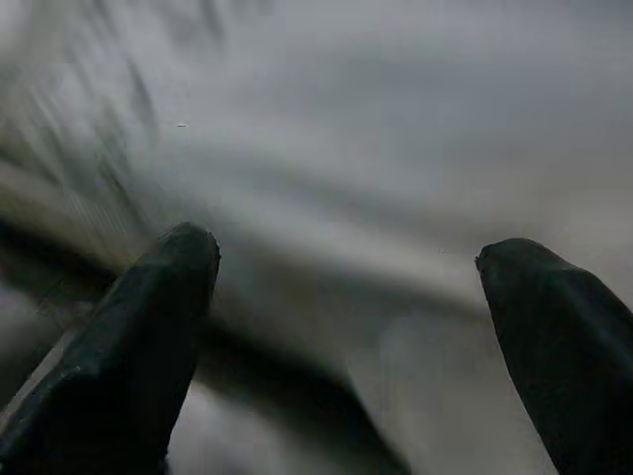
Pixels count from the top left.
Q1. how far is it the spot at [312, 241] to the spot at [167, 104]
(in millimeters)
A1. approx. 78 mm

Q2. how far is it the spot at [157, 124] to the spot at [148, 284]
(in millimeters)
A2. approx. 111 mm

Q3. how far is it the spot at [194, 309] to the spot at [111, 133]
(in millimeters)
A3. approx. 124 mm

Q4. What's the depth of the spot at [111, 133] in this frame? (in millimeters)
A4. approx. 171 mm

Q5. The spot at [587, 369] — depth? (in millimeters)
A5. approx. 63 mm

